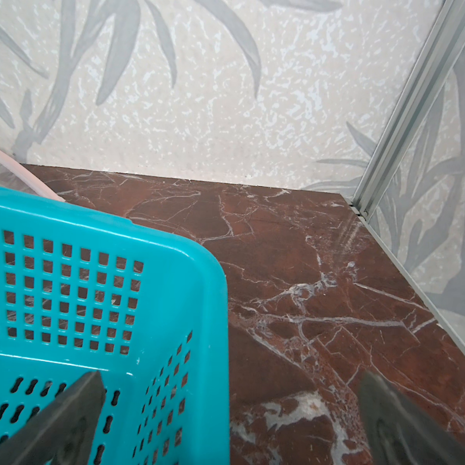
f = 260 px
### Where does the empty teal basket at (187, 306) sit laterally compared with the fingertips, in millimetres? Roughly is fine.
Left 25 mm.

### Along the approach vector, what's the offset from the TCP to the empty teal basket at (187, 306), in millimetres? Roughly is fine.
56 mm.

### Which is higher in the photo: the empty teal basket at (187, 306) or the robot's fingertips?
The empty teal basket at (187, 306).

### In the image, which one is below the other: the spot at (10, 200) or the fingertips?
The fingertips.

